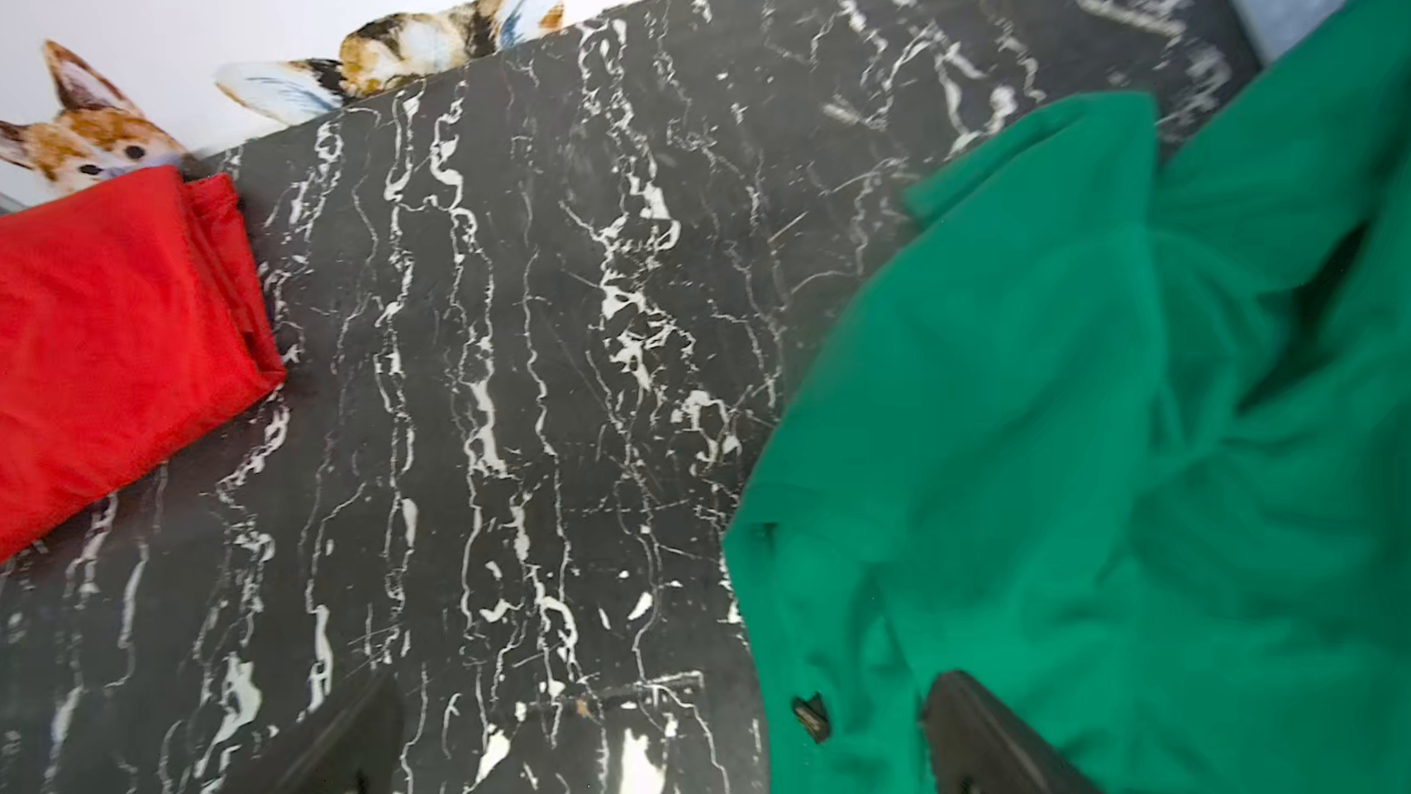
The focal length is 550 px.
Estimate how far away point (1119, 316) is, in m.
0.232
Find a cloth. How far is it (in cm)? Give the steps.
Location: (79, 327)
Opposite edges: (17, 213), (106, 493)
Size in pixels = √((106 - 17)² + (493 - 213)²) = 294 px
Actual size ≈ 18.9 cm
Distance = focal length × actual size / size in pixels = 550 × 18.9 / 294 = 35.4 cm
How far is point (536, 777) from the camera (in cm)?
26.9
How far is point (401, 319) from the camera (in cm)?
37.7
